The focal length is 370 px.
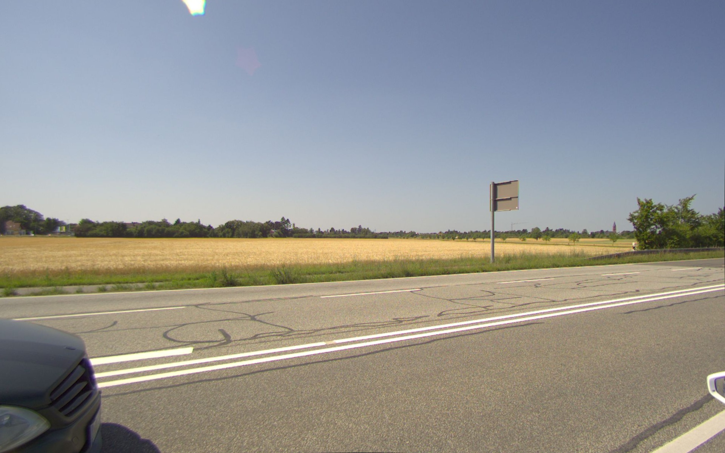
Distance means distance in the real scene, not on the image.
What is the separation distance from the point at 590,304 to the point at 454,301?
2681mm

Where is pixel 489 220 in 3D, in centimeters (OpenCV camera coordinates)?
(822, -56, 2470)

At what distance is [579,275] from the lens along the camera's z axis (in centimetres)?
1312

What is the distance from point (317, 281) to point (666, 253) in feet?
90.3

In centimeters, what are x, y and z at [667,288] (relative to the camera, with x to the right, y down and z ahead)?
(798, 151, 981)

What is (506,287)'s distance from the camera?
33.4 feet

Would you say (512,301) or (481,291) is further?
(481,291)

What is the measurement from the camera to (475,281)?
1168 centimetres

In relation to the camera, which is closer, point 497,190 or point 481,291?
point 481,291

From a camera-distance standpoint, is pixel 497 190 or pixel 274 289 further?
pixel 497 190

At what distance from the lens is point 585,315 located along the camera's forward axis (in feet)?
21.7

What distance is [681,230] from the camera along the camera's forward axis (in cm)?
3692

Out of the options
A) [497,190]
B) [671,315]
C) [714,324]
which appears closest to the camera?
[714,324]

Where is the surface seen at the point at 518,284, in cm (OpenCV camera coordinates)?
(442, 153, 1070)

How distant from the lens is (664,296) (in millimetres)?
8619

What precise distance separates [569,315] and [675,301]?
133 inches

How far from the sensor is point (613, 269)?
15920mm

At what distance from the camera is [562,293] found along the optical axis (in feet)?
29.4

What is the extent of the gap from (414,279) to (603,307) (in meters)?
6.16

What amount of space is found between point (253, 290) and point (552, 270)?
12.5 meters

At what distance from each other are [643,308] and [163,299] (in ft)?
33.4

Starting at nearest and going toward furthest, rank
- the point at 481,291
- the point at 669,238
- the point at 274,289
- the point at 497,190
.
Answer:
the point at 481,291, the point at 274,289, the point at 497,190, the point at 669,238

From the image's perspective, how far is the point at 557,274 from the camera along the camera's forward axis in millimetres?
13803
